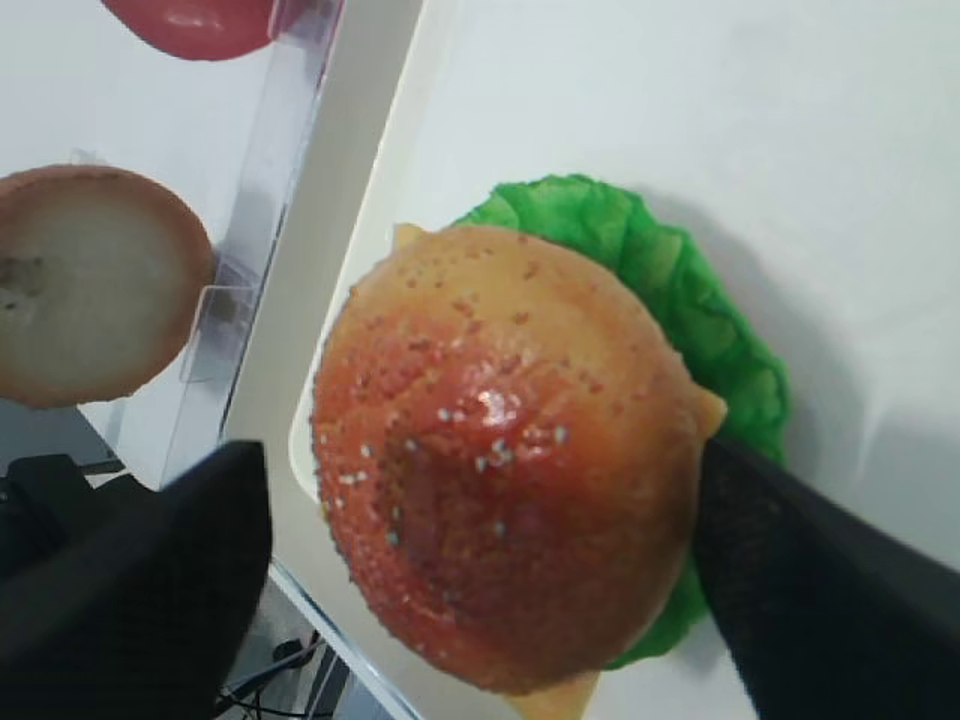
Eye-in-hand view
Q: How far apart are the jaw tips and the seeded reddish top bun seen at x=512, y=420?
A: 1.2 cm
